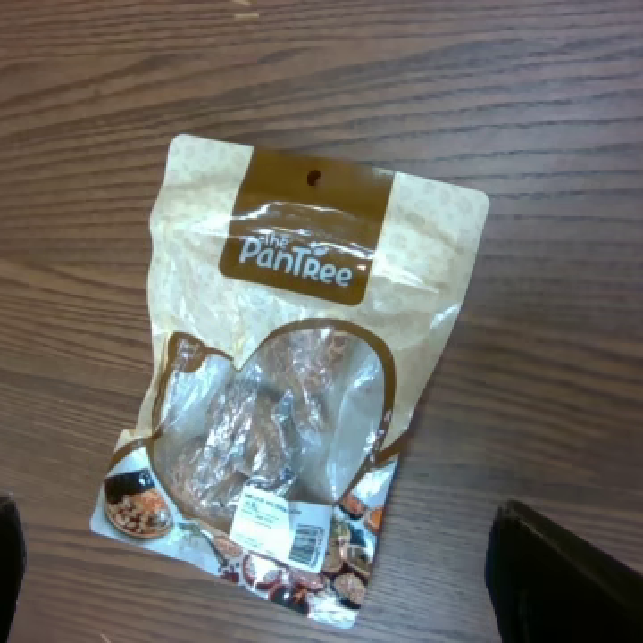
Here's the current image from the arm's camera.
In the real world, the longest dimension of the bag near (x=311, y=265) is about 8.9 in.
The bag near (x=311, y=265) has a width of 5.5 in.
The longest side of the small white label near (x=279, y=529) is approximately 1.9 in.
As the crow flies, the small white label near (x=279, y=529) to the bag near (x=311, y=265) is 5.3 in.
